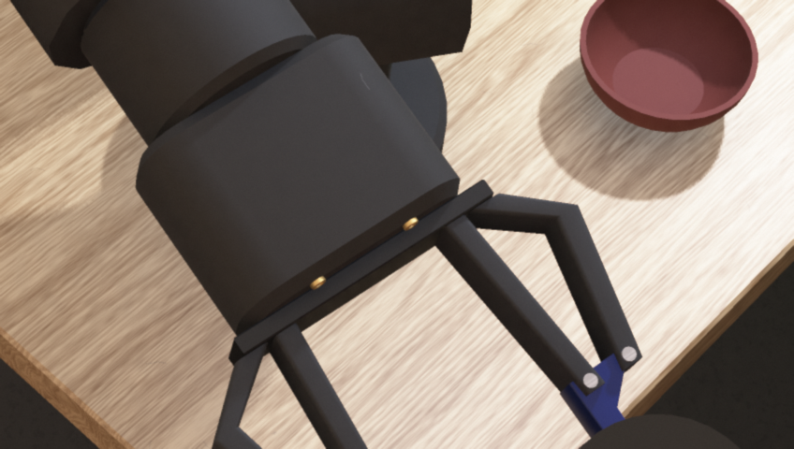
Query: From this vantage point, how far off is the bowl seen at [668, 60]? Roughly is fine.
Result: Along the camera's viewing axis, the bowl seen at [668, 60] is 40 inches out.
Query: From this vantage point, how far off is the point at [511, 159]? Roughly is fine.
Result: Along the camera's viewing axis, the point at [511, 159] is 38 inches out.
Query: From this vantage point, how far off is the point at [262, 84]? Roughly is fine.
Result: Along the camera's viewing axis, the point at [262, 84] is 24 inches out.
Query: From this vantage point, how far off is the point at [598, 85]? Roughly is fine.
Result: Along the camera's viewing axis, the point at [598, 85] is 38 inches out.
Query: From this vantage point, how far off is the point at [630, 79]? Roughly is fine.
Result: Along the camera's viewing axis, the point at [630, 79] is 39 inches out.
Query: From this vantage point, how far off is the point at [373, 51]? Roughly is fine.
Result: Along the camera's viewing axis, the point at [373, 51] is 33 inches out.
